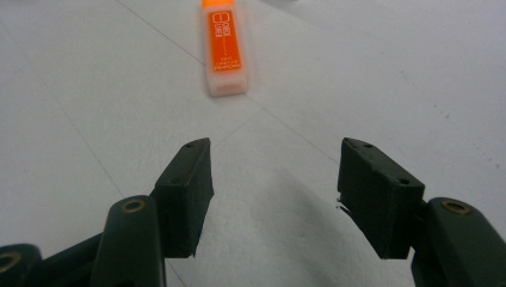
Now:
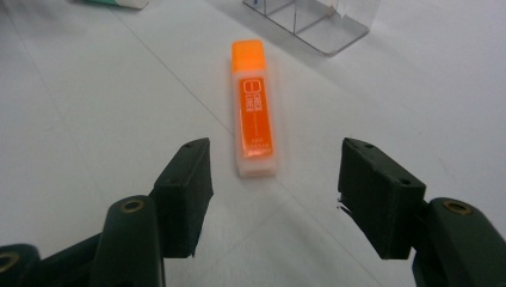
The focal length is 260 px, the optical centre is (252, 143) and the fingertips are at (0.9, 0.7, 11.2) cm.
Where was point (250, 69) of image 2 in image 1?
[219, 4]
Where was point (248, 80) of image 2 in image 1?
[217, 13]
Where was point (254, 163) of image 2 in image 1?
[224, 77]
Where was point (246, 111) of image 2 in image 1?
[215, 37]
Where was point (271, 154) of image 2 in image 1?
[240, 69]
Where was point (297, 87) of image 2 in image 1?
[266, 24]
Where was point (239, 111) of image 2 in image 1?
[208, 38]
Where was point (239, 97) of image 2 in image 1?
[208, 27]
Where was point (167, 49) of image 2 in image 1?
[138, 1]
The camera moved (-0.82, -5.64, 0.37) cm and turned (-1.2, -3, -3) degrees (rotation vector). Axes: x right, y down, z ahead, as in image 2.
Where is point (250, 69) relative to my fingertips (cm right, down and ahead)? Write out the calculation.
Match in image 1: (219, 4)
Lens distortion: small
Without the rotation = (219, 4) rotated by (1.2, 3, 3) degrees = (240, -4)
Shift in y = -4 − 69 = -73 px
Pixels from centre = -4 − 143 = -147 px
Depth = (focal length × move down − pixels from centre × move ahead) / shift = (260 × (-5.64) − (-147) × 0.37) / (-73) = (-1466.4 − (-54.39)) / (-73) = -1412.01 / (-73) = 19.3 cm
Right of the camera = (x − centre x) × depth / focal length = (250 − 252) × 19.3 / 260 = -0.1 cm
Down from the camera = (y − centre y) × depth / focal length = (69 − 143) × 19.3 / 260 = -5.5 cm
Offset = (right, down, depth) − fingertips = (-0.1, -5.5, 19.3) − (0.9, 0.7, 11.2) = (-1.0, -6.2, 8.1) cm
Would closing now pinch that exact spot? no
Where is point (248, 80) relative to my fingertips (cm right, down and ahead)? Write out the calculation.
Match in image 1: (217, 13)
Lens distortion: small
Without the rotation = (217, 13) rotated by (1.2, 3, 3) degrees = (237, 5)
Shift in y = 5 − 80 = -75 px
Pixels from centre = 5 − 143 = -138 px
Depth = (focal length × move down − pixels from centre × move ahead) / shift = (260 × (-5.64) − (-138) × 0.37) / (-75) = (-1466.4 − (-51.06)) / (-75) = -1415.34 / (-75) = 18.9 cm
Right of the camera = (x − centre x) × depth / focal length = (248 − 252) × 18.9 / 260 = -0.3 cm
Down from the camera = (y − centre y) × depth / focal length = (80 − 143) × 18.9 / 260 = -4.6 cm
Offset = (right, down, depth) − fingertips = (-0.3, -4.6, 18.9) − (0.9, 0.7, 11.2) = (-1.2, -5.3, 7.7) cm
Would closing now pinch that exact spot? no
